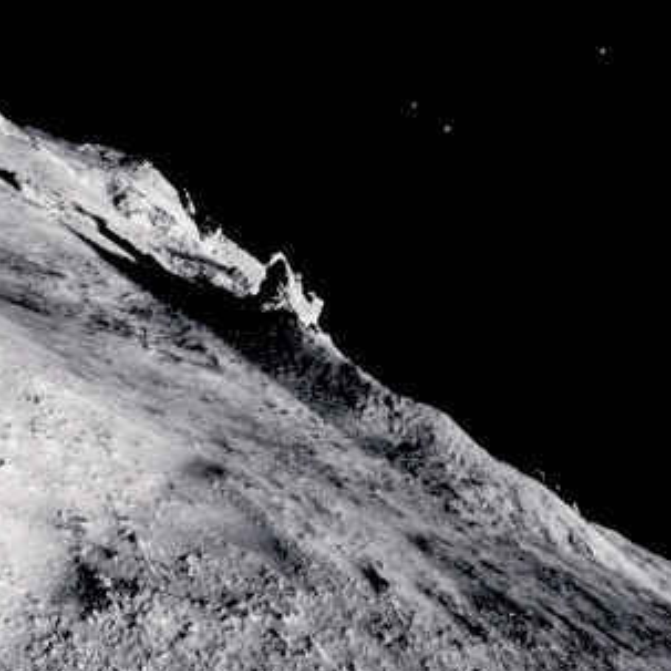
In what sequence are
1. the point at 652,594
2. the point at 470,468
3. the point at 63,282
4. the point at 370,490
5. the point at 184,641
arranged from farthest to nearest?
the point at 470,468 → the point at 63,282 → the point at 652,594 → the point at 370,490 → the point at 184,641

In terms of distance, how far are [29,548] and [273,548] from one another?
2426 mm

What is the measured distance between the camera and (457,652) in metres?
5.26

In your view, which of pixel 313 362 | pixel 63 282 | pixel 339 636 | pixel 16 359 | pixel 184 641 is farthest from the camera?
pixel 313 362

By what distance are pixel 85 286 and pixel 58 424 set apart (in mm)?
23291

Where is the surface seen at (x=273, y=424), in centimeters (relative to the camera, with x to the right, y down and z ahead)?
(-156, 222, 1704)

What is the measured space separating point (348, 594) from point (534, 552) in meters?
13.8

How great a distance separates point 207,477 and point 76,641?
367cm

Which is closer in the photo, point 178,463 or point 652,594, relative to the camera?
point 178,463

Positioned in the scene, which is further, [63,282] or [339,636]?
[63,282]

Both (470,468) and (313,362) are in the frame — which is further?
(313,362)

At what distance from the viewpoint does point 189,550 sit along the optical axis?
4.57m

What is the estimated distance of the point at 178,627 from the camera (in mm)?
3458

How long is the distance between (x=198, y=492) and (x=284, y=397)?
61.4 feet

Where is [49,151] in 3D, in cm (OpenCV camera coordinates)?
(-2030, -1263, 5042)

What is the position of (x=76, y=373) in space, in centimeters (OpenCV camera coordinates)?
(-312, 47, 821)

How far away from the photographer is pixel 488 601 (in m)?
7.99

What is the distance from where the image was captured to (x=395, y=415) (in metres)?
28.9

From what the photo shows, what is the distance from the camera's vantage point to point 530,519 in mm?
25720

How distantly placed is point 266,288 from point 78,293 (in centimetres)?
1834

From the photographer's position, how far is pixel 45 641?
109 inches

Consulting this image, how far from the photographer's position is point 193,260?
165ft

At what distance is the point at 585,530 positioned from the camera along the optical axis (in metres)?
31.3
